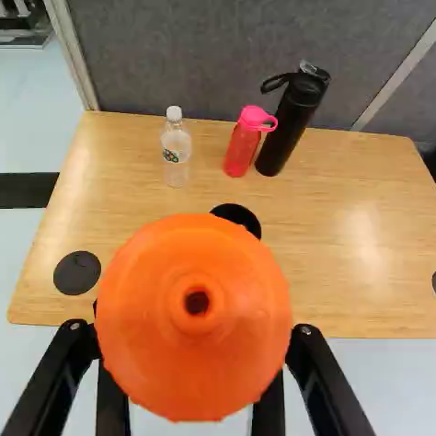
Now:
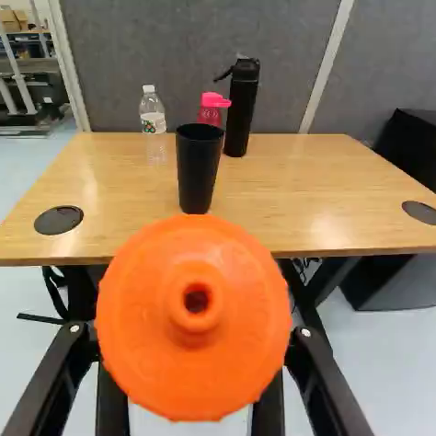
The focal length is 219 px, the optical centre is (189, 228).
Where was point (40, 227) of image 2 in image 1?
[60, 283]
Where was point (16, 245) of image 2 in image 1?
[40, 306]
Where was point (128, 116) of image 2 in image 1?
[143, 93]
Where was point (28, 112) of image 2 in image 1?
[20, 14]
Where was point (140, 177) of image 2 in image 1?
[157, 205]
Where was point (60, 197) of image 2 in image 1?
[74, 235]
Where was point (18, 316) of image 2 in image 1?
hidden
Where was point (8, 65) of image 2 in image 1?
out of view
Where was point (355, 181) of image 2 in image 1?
[394, 232]
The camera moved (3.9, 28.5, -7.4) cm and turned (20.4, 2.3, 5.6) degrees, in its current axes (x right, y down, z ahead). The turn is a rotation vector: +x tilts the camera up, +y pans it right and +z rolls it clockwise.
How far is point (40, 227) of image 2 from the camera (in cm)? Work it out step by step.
Same point in image 1: (60, 283)
Lens distortion: small
Without the rotation = (60, 283) rotated by (-20.4, -2.3, -5.6) degrees = (33, 399)
Disparity in y = 399 - 227 = 172 px
Pixels from centre = 399 - 228 = 171 px
Depth = (focal length × move down - pixels from centre × move ahead) / disparity = (219 × 28.5 - 171 × (-7.4)) / 172 = (6241.5 - (-1265.4)) / 172 = 7506.9 / 172 = 43.6 cm
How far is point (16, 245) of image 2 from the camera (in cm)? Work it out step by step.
Same point in image 1: (40, 306)
Lens distortion: small
Without the rotation = (40, 306) rotated by (-20.4, -2.3, -5.6) degrees = (2, 438)
Disparity in y = 438 - 245 = 193 px
Pixels from centre = 438 - 228 = 210 px
Depth = (focal length × move down - pixels from centre × move ahead) / disparity = (219 × 28.5 - 210 × (-7.4)) / 193 = (6241.5 - (-1554)) / 193 = 7795.5 / 193 = 40.4 cm
